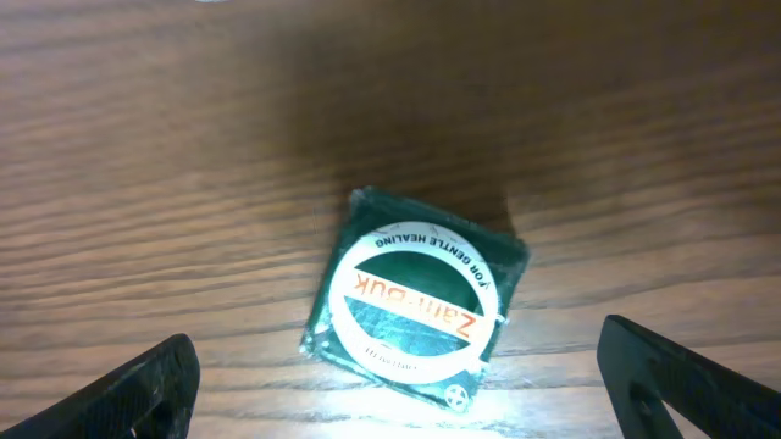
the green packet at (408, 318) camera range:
5.2 in.
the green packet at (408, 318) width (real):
2.4 in.
